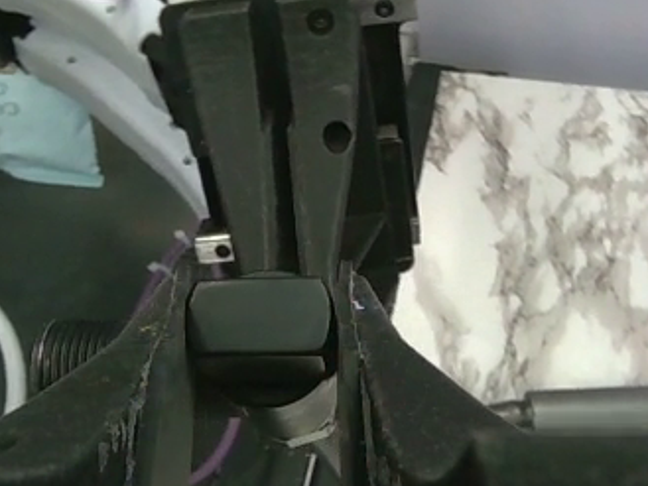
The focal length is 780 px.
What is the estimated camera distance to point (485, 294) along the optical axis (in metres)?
0.61

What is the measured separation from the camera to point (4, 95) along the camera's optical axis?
0.66 metres

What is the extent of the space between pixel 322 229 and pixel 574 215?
0.47m

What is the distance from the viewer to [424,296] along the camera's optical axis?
2.008ft

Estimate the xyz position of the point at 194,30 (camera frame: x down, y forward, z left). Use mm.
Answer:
(-61, 218, 37)

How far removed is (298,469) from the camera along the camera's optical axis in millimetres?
556

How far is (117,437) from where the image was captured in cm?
7.8

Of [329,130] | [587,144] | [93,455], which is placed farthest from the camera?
[587,144]

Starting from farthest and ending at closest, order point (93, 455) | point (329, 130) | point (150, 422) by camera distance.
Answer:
point (329, 130), point (150, 422), point (93, 455)

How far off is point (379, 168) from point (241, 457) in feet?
1.22

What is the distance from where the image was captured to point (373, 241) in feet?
0.80

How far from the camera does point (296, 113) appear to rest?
0.713 feet

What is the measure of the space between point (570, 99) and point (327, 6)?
532 millimetres

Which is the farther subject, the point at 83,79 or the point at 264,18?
the point at 83,79

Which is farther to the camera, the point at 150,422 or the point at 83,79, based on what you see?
the point at 83,79

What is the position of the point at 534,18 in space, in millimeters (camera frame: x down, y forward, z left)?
(-202, 688, -189)

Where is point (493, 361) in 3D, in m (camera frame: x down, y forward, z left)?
(0.086, 0.579, -0.124)

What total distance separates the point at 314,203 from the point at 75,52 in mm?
349

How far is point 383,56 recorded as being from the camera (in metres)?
0.24

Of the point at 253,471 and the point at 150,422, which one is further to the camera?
the point at 253,471

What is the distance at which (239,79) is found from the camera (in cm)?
21.9
